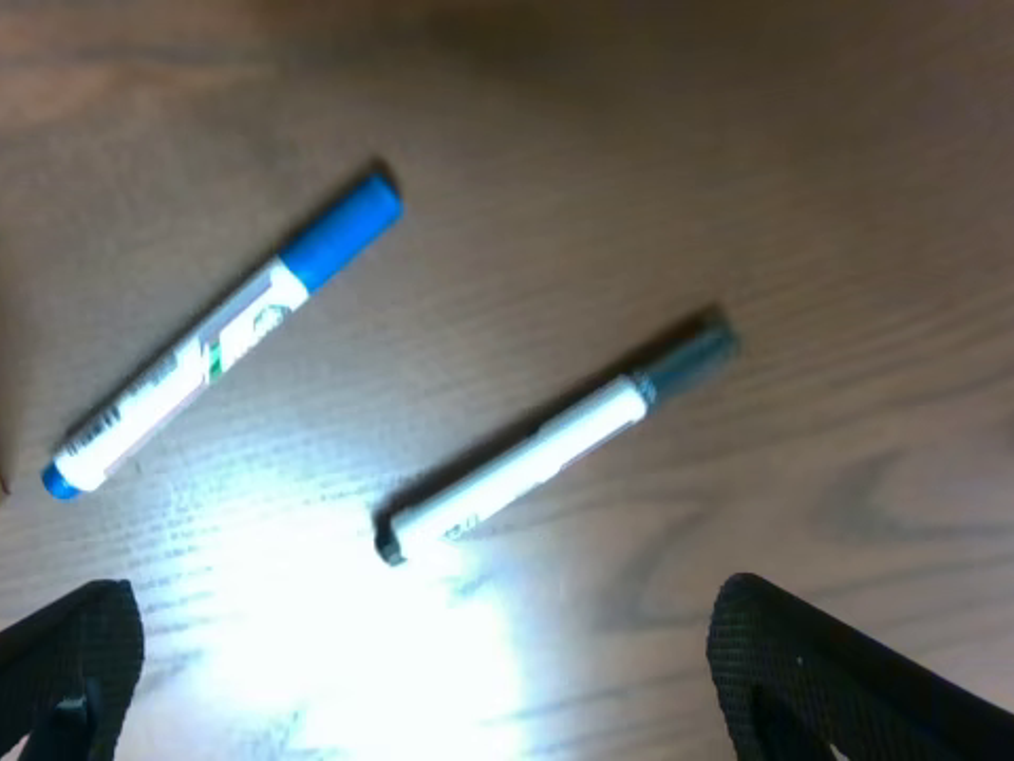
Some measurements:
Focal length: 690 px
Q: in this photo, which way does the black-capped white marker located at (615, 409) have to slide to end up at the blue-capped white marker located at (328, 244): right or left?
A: left
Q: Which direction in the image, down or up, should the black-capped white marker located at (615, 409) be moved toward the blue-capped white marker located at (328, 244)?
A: up
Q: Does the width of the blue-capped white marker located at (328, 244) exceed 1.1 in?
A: no
